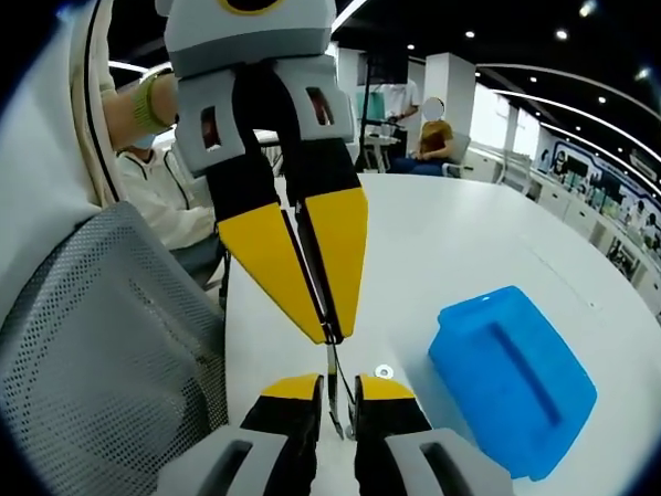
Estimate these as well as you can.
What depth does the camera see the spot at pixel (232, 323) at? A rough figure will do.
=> 21 centimetres
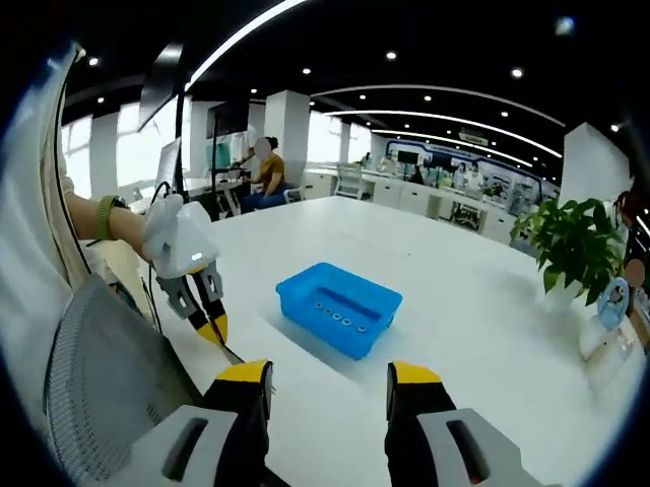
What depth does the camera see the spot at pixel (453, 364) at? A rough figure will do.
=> 25 centimetres
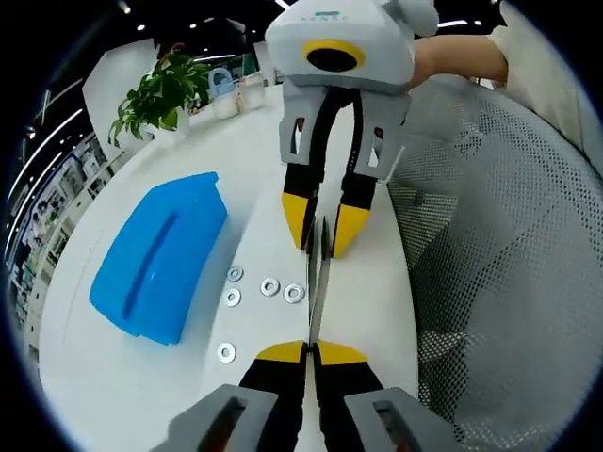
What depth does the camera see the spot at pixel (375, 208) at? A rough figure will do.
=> 19 centimetres
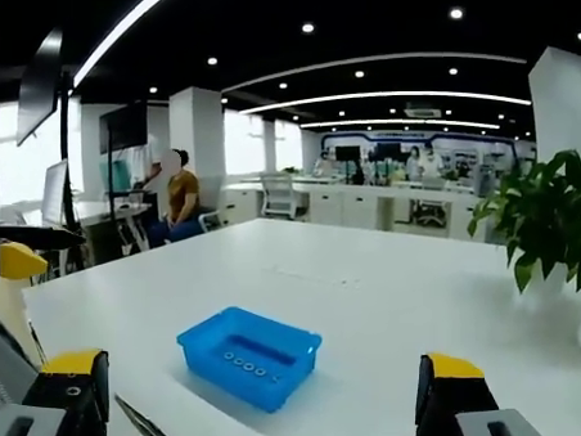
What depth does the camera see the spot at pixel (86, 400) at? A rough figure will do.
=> 5 centimetres
